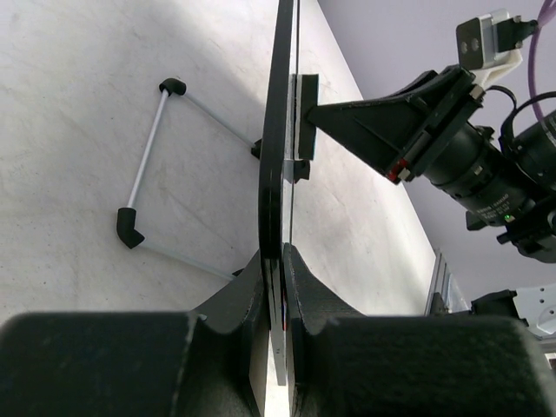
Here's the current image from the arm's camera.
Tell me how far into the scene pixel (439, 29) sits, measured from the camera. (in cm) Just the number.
75.6
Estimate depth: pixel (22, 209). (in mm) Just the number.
170
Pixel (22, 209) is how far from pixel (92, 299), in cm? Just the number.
5.7
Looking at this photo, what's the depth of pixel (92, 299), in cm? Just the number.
18.2
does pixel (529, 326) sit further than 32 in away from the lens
No.
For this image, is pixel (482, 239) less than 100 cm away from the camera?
Yes.
